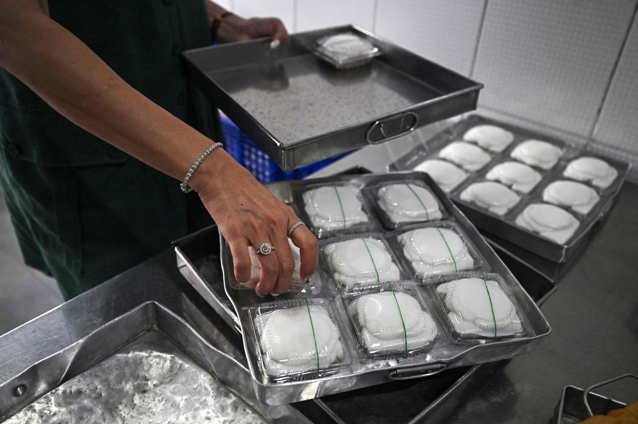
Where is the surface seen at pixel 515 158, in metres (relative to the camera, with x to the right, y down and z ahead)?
(0.64, -0.17, 1.52)

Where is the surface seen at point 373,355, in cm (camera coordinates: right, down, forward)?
(10, 26, 86)

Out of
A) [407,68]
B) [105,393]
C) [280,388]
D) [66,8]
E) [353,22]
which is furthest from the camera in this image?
[353,22]

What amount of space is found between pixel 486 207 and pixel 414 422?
0.71 m

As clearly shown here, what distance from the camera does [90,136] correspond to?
1238 mm

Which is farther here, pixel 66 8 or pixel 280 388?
pixel 66 8

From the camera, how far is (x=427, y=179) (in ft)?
4.34

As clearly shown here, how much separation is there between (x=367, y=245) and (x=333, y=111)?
1.28 feet

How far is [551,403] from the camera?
3.04 feet

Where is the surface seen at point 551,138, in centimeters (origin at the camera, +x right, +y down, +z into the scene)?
(77, -24, 157)

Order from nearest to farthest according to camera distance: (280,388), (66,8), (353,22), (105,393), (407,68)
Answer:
1. (280,388)
2. (105,393)
3. (66,8)
4. (407,68)
5. (353,22)

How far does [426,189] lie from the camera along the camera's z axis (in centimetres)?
128

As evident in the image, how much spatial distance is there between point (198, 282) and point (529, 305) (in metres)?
0.70

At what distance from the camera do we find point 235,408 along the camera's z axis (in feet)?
2.93

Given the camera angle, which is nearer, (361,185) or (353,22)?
(361,185)

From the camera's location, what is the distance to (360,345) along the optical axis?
2.90 ft

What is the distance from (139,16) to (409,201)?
0.84 meters

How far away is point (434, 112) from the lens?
1.17 m

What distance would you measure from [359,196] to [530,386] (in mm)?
587

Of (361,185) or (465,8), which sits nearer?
(361,185)

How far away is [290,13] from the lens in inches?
91.4

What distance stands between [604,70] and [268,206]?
4.08 ft

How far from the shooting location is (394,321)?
89cm
